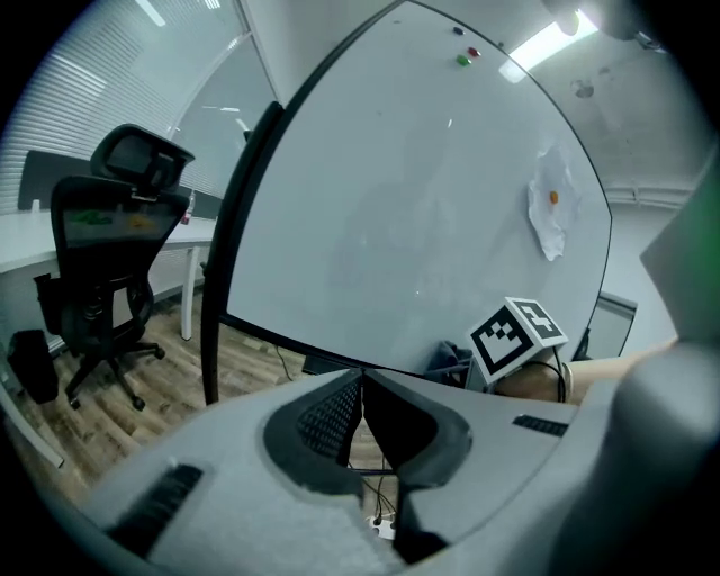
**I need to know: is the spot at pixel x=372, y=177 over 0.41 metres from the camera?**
nope

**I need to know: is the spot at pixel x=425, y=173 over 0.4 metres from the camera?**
nope

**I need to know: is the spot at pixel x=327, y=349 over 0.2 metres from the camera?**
yep

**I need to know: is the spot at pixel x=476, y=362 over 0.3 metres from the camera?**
nope

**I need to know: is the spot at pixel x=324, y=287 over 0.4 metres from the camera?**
nope

